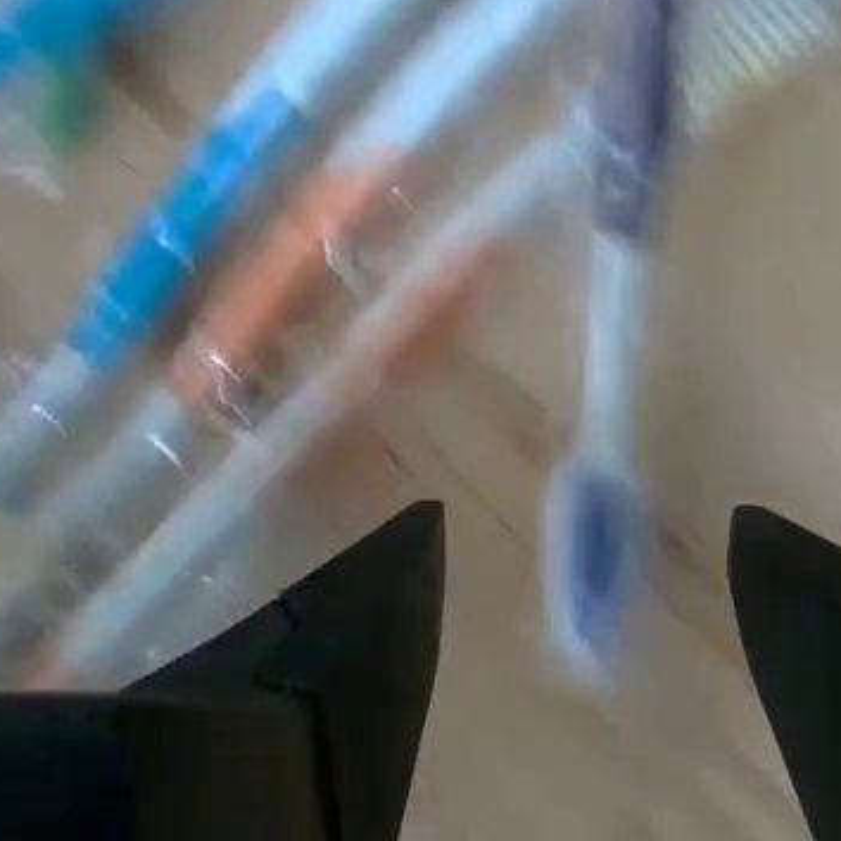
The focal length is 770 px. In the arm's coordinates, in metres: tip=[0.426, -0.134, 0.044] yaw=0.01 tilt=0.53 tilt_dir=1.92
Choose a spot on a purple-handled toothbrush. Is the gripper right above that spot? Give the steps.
Purple-handled toothbrush: pixel (602, 393)
Going straight down, the gripper lands at: (611, 550)
Gap right in the picture: about -0.002 m
Gap up in the picture: about 0.028 m
Picture right, in the arm's axes = (cos(yaw), sin(yaw)) = (cos(0.01), sin(0.01)) = (1.000, 0.010)
Picture up, in the arm's axes = (-sin(yaw), cos(yaw)) = (-0.010, 1.000)
Move = gap right * picture right + gap up * picture up = -0.002 * (1.000, 0.010) + 0.028 * (-0.010, 1.000) = (-0.002, 0.028) m
Goal = tip + move = (0.426, -0.134) + (-0.002, 0.028) = (0.424, -0.106) m
Distance to move = sqrt((-0.002)^2 + 0.028^2) = 0.028 m
Lined up (within 0.02 m)? 0.028 >= 0.02, so no
